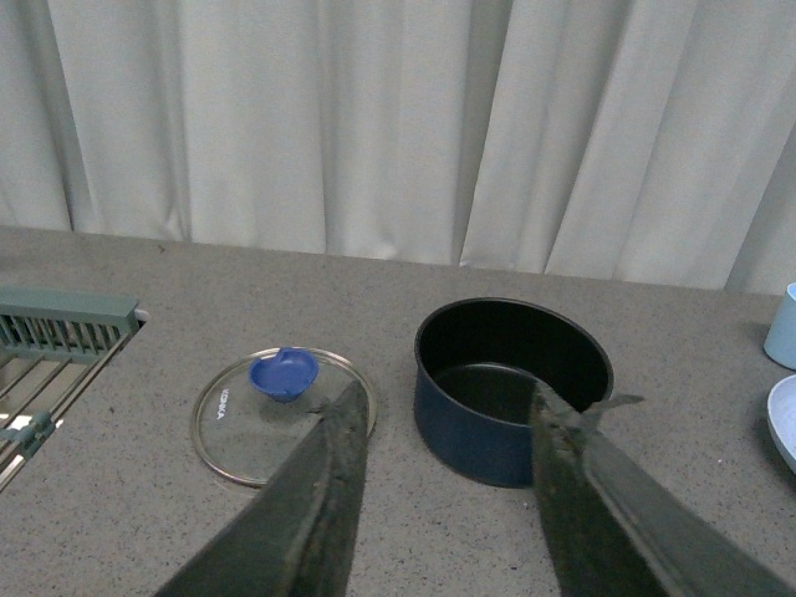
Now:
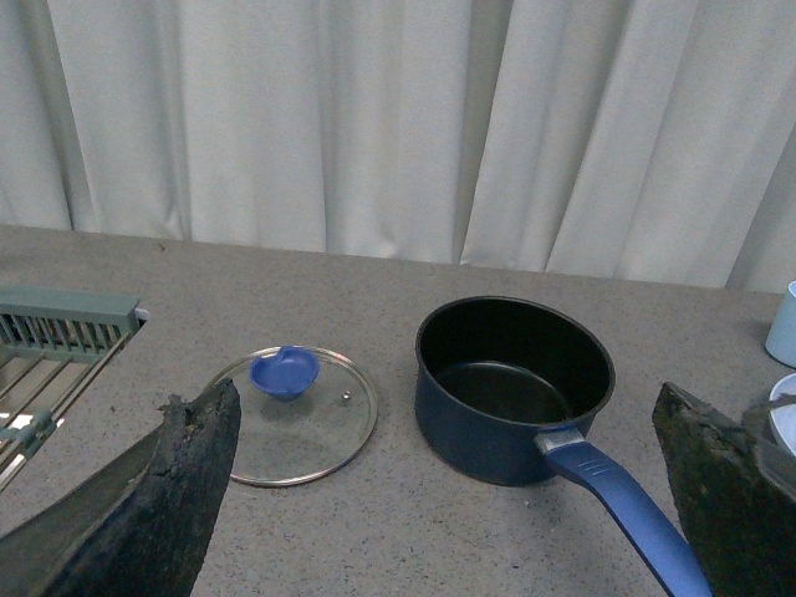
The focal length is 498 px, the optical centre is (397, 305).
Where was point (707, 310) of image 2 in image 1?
[706, 311]
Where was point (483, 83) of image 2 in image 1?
[482, 85]
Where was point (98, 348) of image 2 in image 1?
[98, 349]
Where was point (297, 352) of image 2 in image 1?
[296, 353]
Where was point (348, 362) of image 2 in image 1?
[347, 363]
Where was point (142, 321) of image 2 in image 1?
[141, 322]
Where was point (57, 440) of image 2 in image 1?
[56, 441]
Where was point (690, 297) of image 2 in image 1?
[689, 299]
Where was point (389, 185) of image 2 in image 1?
[389, 187]
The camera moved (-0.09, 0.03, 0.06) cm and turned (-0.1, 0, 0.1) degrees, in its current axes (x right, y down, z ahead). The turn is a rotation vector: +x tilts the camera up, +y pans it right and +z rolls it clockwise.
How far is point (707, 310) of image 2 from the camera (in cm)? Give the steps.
Match in image 1: (706, 311)
Lens distortion: small
Corrected for the turn = (706, 311) rotated by (0.1, 0, -0.1) degrees = (706, 310)
Disparity in x = 706 − 707 = -1 px, too small to triangulate
Depth ≈ 67.1 cm
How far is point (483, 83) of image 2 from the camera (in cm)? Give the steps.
Match in image 1: (482, 85)
Lens distortion: small
Corrected for the turn = (482, 85) rotated by (0.1, 0, -0.1) degrees = (482, 84)
Disparity in x = 482 − 483 = -1 px, too small to triangulate
Depth ≈ 60.2 cm
